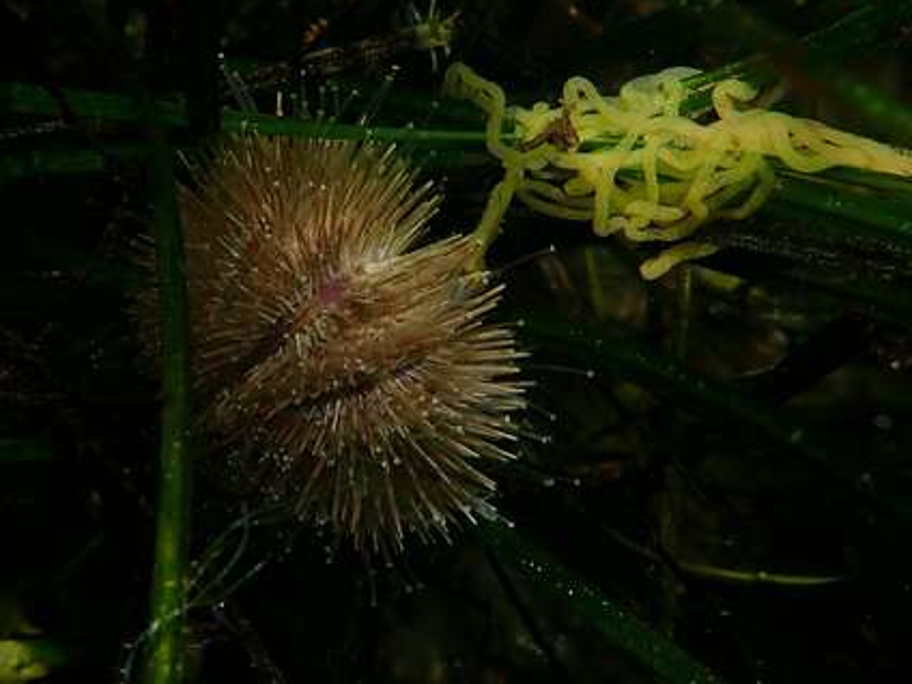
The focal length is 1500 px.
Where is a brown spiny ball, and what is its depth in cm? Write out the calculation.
Location: (343, 340)
Edge pixels: (244, 138), (442, 534)
Apparent span = sqrt((442 - 244)^2 + (534 - 138)^2) = 443 px
Real span ≈ 4.8 cm
Distance = focal length * real span / apparent span = 1500 * 4.8 / 443 = 16.3 cm
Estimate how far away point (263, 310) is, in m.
0.161
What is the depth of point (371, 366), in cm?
15.9
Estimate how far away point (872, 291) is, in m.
0.185
